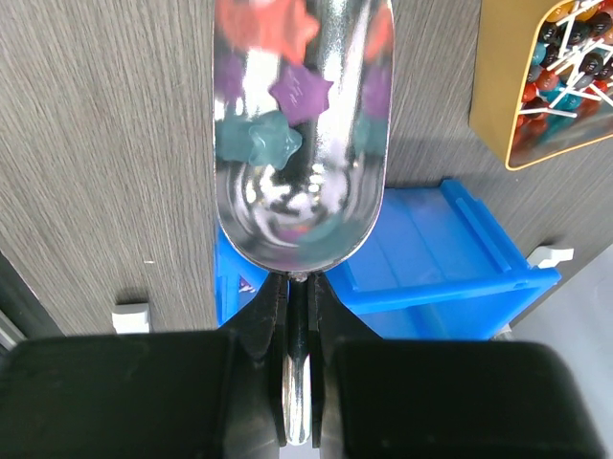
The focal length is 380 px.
camera range gap point (518, 119) over point (25, 74) (cm) ... 8.7
camera range gap point (584, 237) over point (250, 176) (cm) ... 36.6
camera range to point (414, 273) (cm) ... 25.1
estimated depth of point (172, 198) (cm) ... 27.1
point (565, 133) depth estimate (cm) ... 27.7
real distance point (172, 198) to point (584, 237) (cm) ... 51.0
